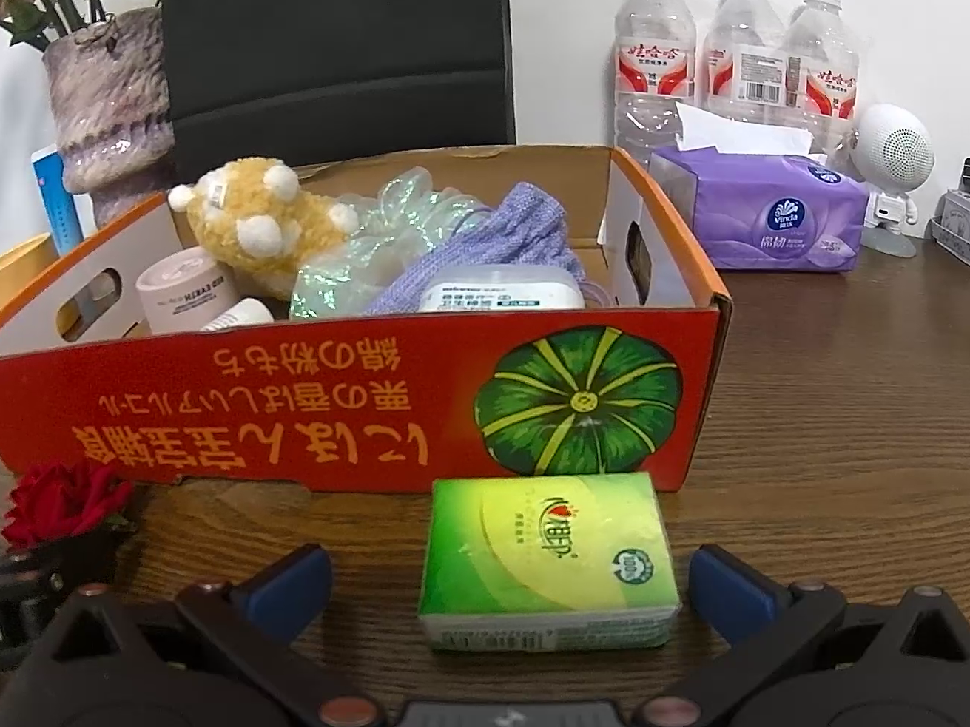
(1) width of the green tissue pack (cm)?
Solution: 6.5
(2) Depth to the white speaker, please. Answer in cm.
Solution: 34.3
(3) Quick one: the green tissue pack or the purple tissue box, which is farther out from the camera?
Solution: purple tissue box
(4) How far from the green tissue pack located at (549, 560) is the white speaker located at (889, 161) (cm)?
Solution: 44.8
